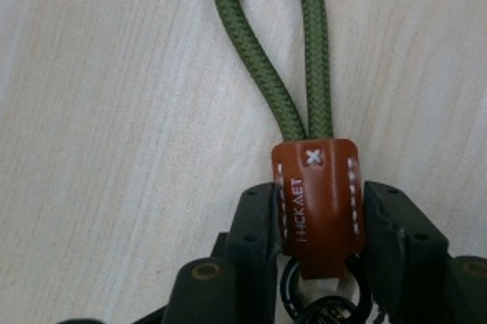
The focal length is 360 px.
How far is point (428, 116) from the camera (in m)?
0.11
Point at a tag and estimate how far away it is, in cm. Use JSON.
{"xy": [313, 164], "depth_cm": 8.4}
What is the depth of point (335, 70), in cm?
10.8
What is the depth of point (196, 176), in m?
0.11
